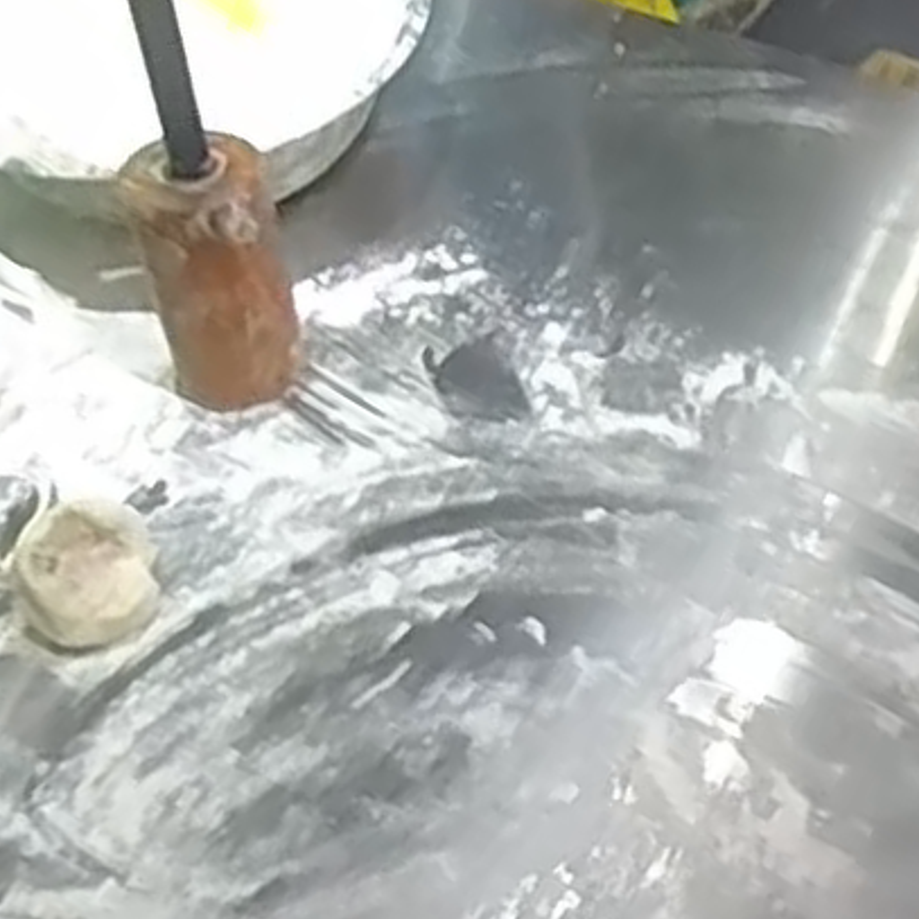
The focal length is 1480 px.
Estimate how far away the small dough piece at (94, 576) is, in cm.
62.7
